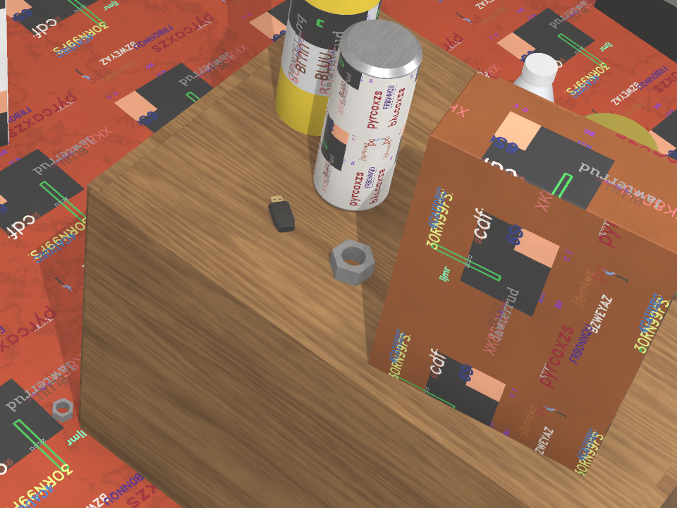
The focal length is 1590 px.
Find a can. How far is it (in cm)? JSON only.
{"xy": [366, 113], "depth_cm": 101.2}
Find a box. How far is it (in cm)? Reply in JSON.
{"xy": [531, 269], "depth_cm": 87.8}
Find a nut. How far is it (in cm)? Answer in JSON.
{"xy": [62, 404], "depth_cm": 128.8}
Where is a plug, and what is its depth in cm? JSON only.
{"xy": [281, 214], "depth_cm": 106.7}
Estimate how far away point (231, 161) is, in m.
1.101
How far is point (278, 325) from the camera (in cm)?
101.6
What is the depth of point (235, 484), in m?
1.172
